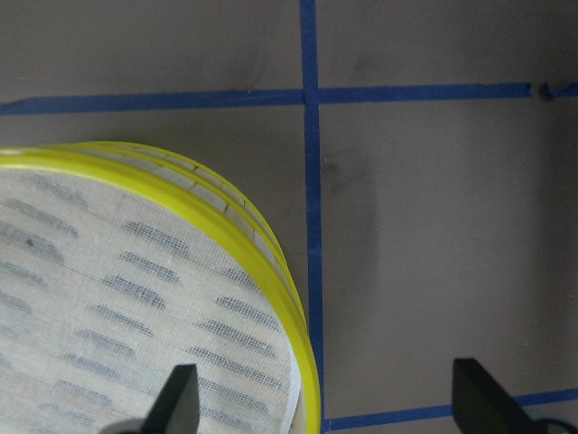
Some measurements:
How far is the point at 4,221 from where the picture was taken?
It's 22.3 centimeters away.
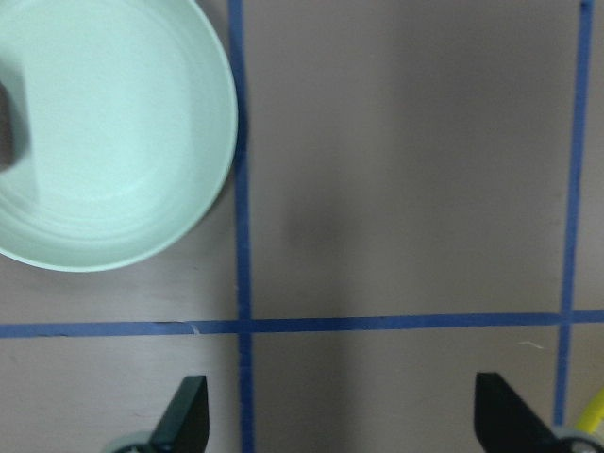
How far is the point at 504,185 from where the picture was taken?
It's 30.4 centimeters away.
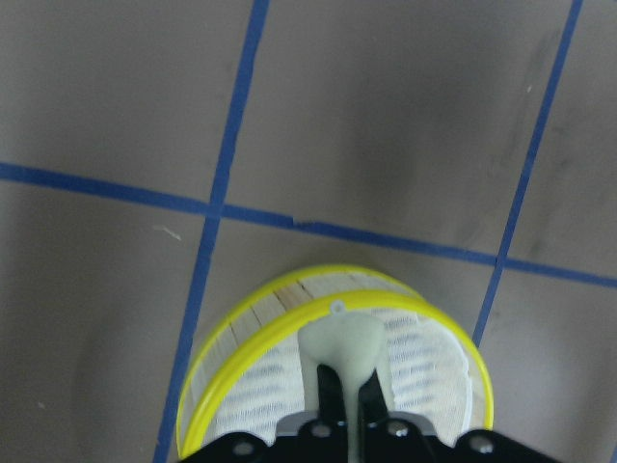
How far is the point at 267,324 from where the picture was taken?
It's 26.7 centimeters away.
